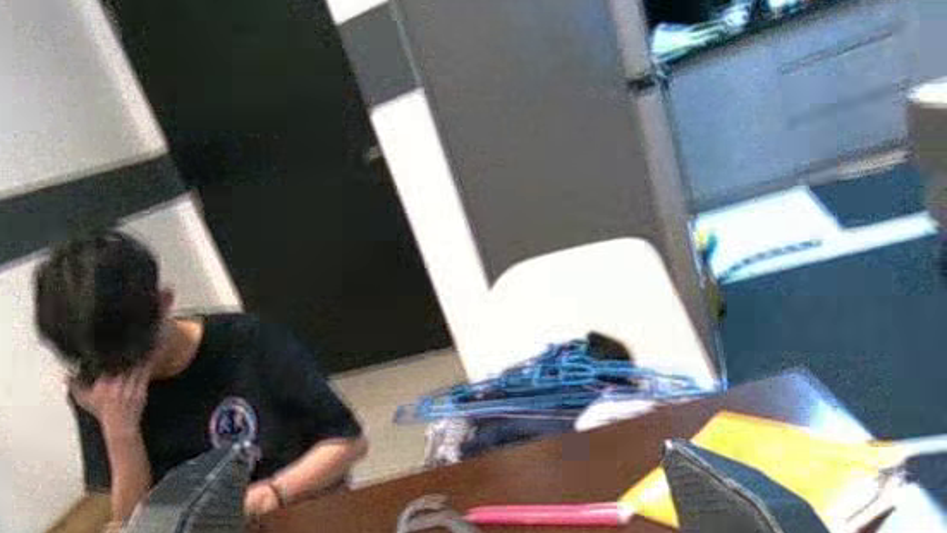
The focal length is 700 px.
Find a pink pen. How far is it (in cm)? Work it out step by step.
Position in the image: (542, 516)
Opposite edges: (464, 514), (633, 514)
Apparent span = 633 - 464 = 169 px
True span: about 13.5 cm
Distance = focal length * true span / apparent span = 700 * 13.5 / 169 = 55.9 cm
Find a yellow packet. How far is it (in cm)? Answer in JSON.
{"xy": [774, 458], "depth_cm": 48.2}
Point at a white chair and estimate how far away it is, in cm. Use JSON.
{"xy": [585, 308], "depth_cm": 95.7}
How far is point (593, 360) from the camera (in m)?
0.91
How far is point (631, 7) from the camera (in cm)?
144.0
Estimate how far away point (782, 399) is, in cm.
55.6
